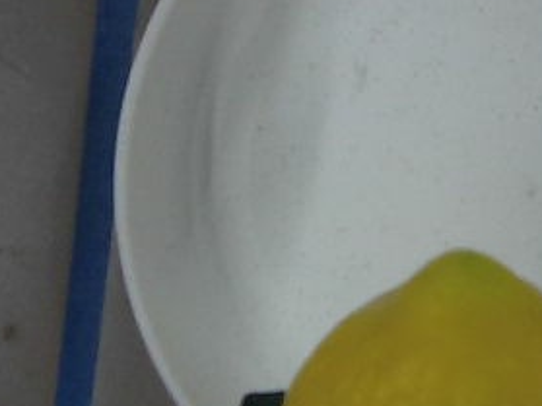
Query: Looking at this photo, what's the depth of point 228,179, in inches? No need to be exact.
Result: Around 9 in.
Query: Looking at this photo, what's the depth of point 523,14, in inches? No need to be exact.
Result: Around 8 in.
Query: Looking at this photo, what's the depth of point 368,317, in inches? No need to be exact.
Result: Around 6 in.
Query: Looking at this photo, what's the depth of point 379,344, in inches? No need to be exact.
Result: Around 5 in.
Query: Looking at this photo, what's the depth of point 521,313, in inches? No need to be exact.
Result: Around 5 in.
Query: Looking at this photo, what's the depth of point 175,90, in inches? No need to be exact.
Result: Around 8 in.
